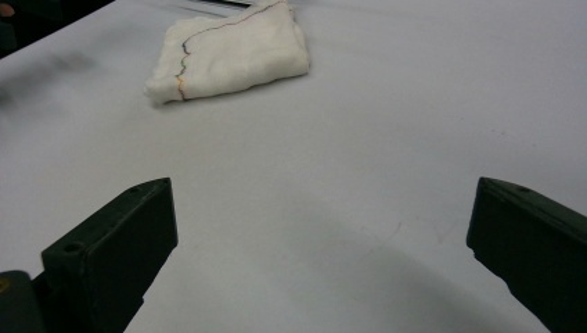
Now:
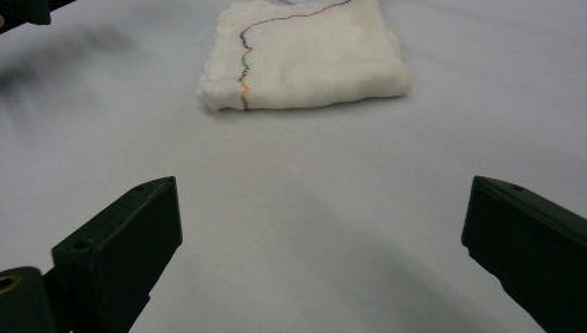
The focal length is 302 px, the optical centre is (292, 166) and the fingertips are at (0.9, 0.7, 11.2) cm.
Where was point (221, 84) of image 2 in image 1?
[161, 81]
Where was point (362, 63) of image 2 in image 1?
[269, 51]
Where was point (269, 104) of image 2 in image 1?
[200, 93]
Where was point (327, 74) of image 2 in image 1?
[242, 63]
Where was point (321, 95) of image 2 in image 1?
[238, 79]
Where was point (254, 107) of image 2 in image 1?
[190, 97]
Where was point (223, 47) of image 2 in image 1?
[168, 55]
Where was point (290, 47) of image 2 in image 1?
[218, 48]
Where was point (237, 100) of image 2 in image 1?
[175, 92]
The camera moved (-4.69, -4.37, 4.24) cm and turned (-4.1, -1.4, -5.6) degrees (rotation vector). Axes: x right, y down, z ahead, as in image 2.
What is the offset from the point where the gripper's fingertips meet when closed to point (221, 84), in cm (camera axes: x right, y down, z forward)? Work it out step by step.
Match in image 1: (161, 81)
Lens distortion: small
Without the rotation = (161, 81) rotated by (4.1, 1.4, 5.6) degrees = (177, 46)
Parallax in x = 177 - 221 = -44 px
Pixels from centre = 177 - 292 = -115 px
Depth = (focal length * move right - pixels from centre * move ahead) / parallax = (302 * (-4.69) - (-115) * 4.24) / (-44) = (-1416.38 - (-487.6)) / (-44) = -928.78 / (-44) = 21.1 cm
Right of the camera = (x - centre x) * depth / focal length = (221 - 292) * 21.1 / 302 = -5.0 cm
Down from the camera = (y - centre y) * depth / focal length = (84 - 166) * 21.1 / 302 = -5.7 cm
Offset = (right, down, depth) - fingertips = (-5.0, -5.7, 21.1) - (0.9, 0.7, 11.2) = (-5.9, -6.4, 9.9) cm
Would the fingertips close on that exact spot? no
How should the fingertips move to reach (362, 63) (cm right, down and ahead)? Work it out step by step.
Match in image 1: (269, 51)
Lens distortion: small
Without the rotation = (269, 51) rotated by (4.1, 1.4, 5.6) degrees = (289, 24)
Parallax in x = 289 - 362 = -73 px
Pixels from centre = 289 - 292 = -3 px
Depth = (focal length * move right - pixels from centre * move ahead) / parallax = (302 * (-4.69) - (-3) * 4.24) / (-73) = (-1416.38 - (-12.72)) / (-73) = -1403.66 / (-73) = 19.2 cm
Right of the camera = (x - centre x) * depth / focal length = (362 - 292) * 19.2 / 302 = 4.5 cm
Down from the camera = (y - centre y) * depth / focal length = (63 - 166) * 19.2 / 302 = -6.5 cm
Offset = (right, down, depth) - fingertips = (4.5, -6.5, 19.2) - (0.9, 0.7, 11.2) = (3.6, -7.2, 8.0) cm
Would the fingertips close on that exact spot? no
